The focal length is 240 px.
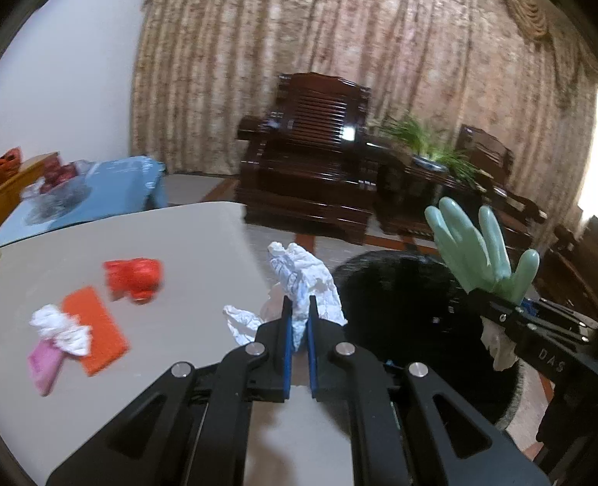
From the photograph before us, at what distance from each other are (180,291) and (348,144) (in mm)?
1647

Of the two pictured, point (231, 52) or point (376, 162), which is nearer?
point (376, 162)

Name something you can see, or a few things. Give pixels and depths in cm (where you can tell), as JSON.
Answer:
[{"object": "crumpled white paper", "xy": [305, 279]}, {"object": "bin", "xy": [397, 302], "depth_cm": 38.9}, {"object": "red crumpled bag", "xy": [133, 279], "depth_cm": 24.9}, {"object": "glove", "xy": [478, 252], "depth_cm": 14.0}, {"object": "table", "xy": [174, 240], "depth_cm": 37.5}, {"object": "white wad", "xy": [60, 333]}]

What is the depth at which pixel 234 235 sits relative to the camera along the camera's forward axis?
1.375 feet

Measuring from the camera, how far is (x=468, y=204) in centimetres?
142.1

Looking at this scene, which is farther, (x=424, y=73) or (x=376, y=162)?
(x=424, y=73)

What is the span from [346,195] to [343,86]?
0.96 m

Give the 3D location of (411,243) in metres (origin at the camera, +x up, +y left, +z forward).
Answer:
(-0.003, -0.783, 1.519)

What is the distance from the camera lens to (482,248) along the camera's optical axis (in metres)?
0.14

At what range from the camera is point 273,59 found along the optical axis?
1.50 meters

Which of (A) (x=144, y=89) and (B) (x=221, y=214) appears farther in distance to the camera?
(A) (x=144, y=89)

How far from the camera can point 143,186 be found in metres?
0.73

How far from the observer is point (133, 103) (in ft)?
5.46

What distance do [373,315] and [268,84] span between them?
1.94 meters

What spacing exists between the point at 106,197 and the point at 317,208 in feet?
3.42

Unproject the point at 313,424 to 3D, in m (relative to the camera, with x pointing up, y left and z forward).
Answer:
(-0.169, -0.014, 0.173)

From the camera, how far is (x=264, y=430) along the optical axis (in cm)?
16.3

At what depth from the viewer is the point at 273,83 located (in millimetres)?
1622
